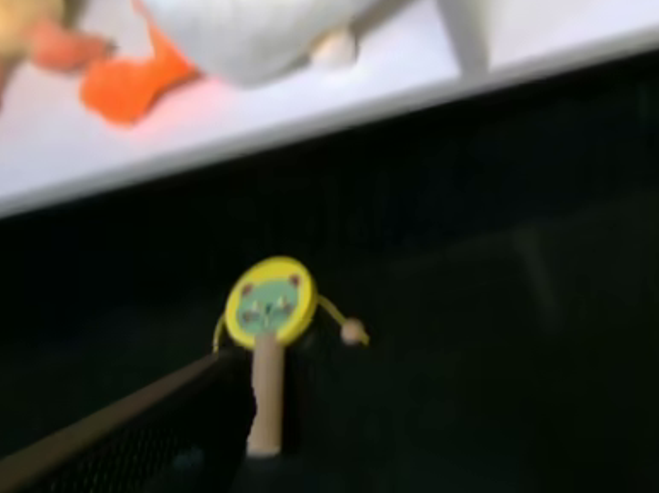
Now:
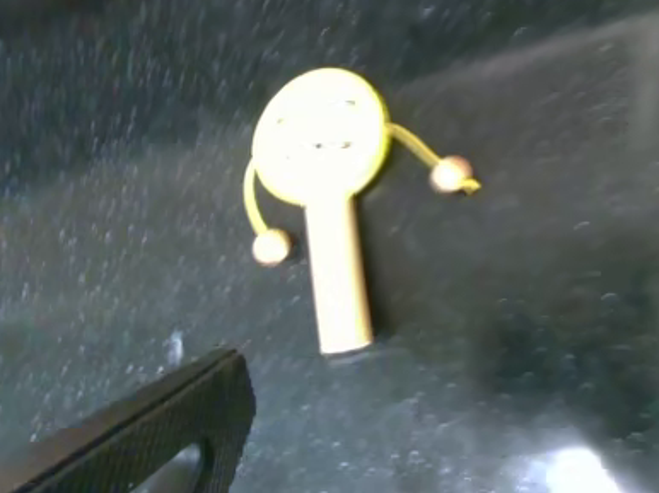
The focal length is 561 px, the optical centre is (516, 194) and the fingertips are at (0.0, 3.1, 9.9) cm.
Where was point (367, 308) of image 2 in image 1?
[281, 425]
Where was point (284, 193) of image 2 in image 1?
[240, 339]
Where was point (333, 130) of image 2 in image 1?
[280, 298]
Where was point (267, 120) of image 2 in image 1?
[237, 289]
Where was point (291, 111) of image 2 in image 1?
[253, 284]
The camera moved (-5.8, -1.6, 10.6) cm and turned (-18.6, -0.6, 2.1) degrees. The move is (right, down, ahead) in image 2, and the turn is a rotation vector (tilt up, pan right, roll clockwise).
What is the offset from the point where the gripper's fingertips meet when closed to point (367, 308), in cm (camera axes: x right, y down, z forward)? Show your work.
Same point in image 1: (281, 425)
Lens distortion: small
Corrected for the turn = (281, 425) rotated by (18.6, 0.6, -2.1) degrees = (310, 238)
Disparity in y = 238 - 308 = -70 px
Pixels from centre = 238 - 194 = 44 px
Depth = (focal length * move down - pixels from centre * move ahead) / disparity = (561 * (-1.6) - 44 * 10.6) / (-70) = (-897.6 - 466.4) / (-70) = -1364 / (-70) = 19.5 cm
Right of the camera = (x - centre x) * depth / focal length = (367 - 516) * 19.5 / 561 = -5.2 cm
Down from the camera = (y - centre y) * depth / focal length = (308 - 194) * 19.5 / 561 = 4.0 cm
Offset = (right, down, depth) - fingertips = (-5.2, 4.0, 19.5) - (0.0, 3.1, 9.9) = (-5.2, 0.9, 9.6) cm
Between the fingers? no
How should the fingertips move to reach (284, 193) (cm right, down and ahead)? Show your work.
Same point in image 1: (240, 339)
Lens distortion: small
Corrected for the turn = (240, 339) rotated by (18.6, 0.6, -2.1) degrees = (258, 163)
Disparity in y = 163 - 193 = -30 px
Pixels from centre = 163 - 194 = -31 px
Depth = (focal length * move down - pixels from centre * move ahead) / disparity = (561 * (-1.6) - (-31) * 10.6) / (-30) = (-897.6 - (-328.6)) / (-30) = -569 / (-30) = 19.0 cm
Right of the camera = (x - centre x) * depth / focal length = (284 - 516) * 19.0 / 561 = -7.9 cm
Down from the camera = (y - centre y) * depth / focal length = (193 - 194) * 19.0 / 561 = 0.0 cm
Offset = (right, down, depth) - fingertips = (-7.9, 0.0, 19.0) - (0.0, 3.1, 9.9) = (-7.9, -3.1, 9.1) cm
Between the fingers? no
